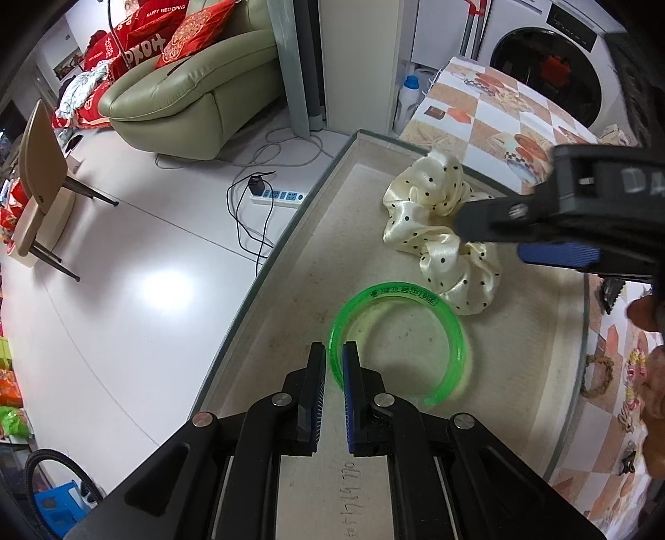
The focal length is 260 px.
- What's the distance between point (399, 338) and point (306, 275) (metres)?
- Best guess: 0.069 m.
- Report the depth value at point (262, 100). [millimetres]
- Estimated at 797 mm.
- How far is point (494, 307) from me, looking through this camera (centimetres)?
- Close to 15.0 cm.
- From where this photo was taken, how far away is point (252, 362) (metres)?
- 0.145 m or so.
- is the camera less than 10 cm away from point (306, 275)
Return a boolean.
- False
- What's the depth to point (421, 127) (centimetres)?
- About 21.4 cm.
